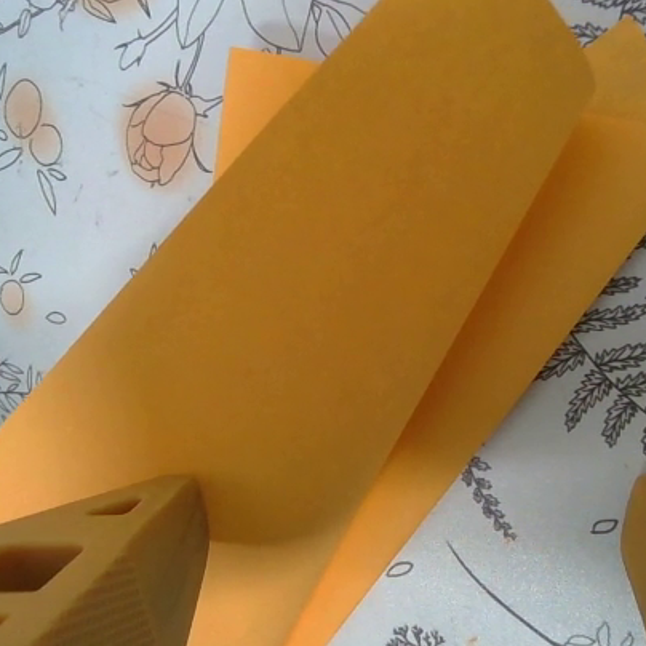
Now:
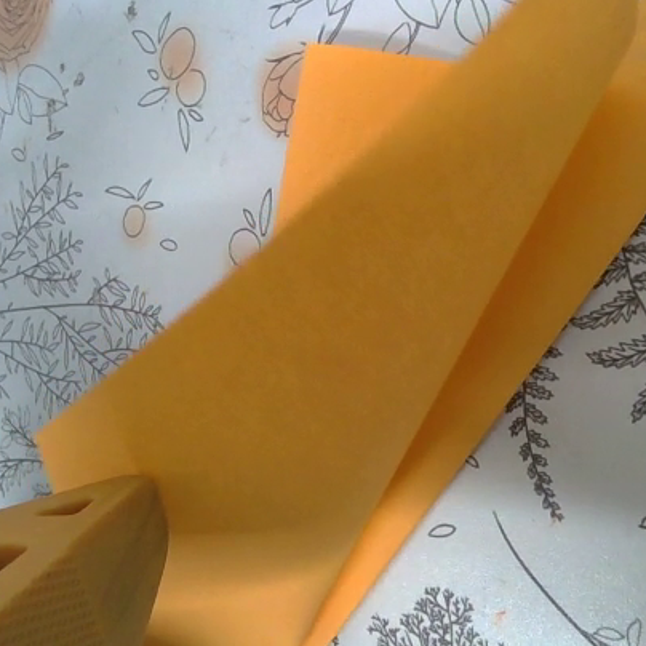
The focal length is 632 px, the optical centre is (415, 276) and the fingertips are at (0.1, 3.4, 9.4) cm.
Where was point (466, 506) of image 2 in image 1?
[419, 541]
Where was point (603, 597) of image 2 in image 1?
[568, 606]
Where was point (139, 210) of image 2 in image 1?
[16, 284]
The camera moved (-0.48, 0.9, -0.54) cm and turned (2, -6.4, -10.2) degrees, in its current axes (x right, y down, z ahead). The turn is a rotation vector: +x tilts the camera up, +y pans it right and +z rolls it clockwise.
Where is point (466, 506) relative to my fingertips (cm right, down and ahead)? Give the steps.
Match in image 1: (419, 541)
Lens distortion: small
Without the rotation = (419, 541) rotated by (-2, 6.4, 10.2) degrees = (440, 571)
Parallax in y = 571 − 506 = 65 px
Pixels from centre = 571 − 276 = 295 px
Depth = (focal length × move down − pixels from centre × move ahead) ÷ parallax = (632 × 0.9 − 295 × (-0.54)) ÷ 65 = (568.8 − (-159.3)) ÷ 65 = 728.1 ÷ 65 = 11.2 cm
Right of the camera = (x − centre x) × depth ÷ focal length = (466 − 415) × 11.2 ÷ 632 = 0.9 cm
Down from the camera = (y − centre y) × depth ÷ focal length = (506 − 276) × 11.2 ÷ 632 = 4.1 cm
From the fingertips = (right, down, depth) − fingertips = (0.9, 4.1, 11.2) − (0.1, 3.4, 9.4) = (0.8, 0.7, 1.8) cm
Would the fingertips close on that exact spot? maybe
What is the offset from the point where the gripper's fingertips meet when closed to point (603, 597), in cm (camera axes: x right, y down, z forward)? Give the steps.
Match in image 1: (568, 606)
Lens distortion: small
Without the rotation = (568, 606) rotated by (-2, 6.4, 10.2) degrees = (582, 674)
Parallax in y = 674 − 597 = 77 px
Pixels from centre = 674 − 276 = 398 px
Depth = (focal length × move down − pixels from centre × move ahead) ÷ parallax = (632 × 0.9 − 398 × (-0.54)) ÷ 77 = (568.8 − (-214.92)) ÷ 77 = 783.72 ÷ 77 = 10.2 cm
Right of the camera = (x − centre x) × depth ÷ focal length = (603 − 415) × 10.2 ÷ 632 = 3.0 cm
Down from the camera = (y − centre y) × depth ÷ focal length = (597 − 276) × 10.2 ÷ 632 = 5.2 cm
From the fingertips = (right, down, depth) − fingertips = (3.0, 5.2, 10.2) − (0.1, 3.4, 9.4) = (2.9, 1.8, 0.8) cm
Would the fingertips close on that exact spot? no
